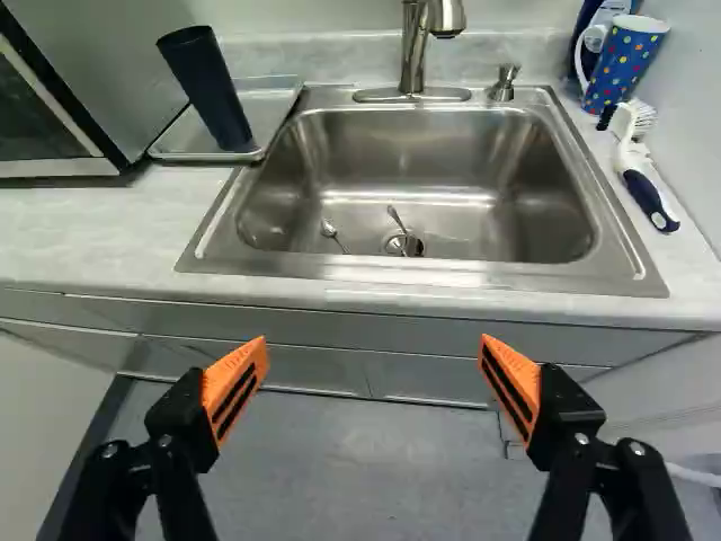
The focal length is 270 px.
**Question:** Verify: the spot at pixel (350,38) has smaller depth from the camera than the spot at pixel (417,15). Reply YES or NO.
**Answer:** NO.

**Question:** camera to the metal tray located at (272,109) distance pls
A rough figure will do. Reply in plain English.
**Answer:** The metal tray located at (272,109) has a depth from the camera of 595 millimeters.

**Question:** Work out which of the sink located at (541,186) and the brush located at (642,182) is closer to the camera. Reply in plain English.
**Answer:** Depth-wise, of the sink located at (541,186) and the brush located at (642,182), the nearer is the brush.

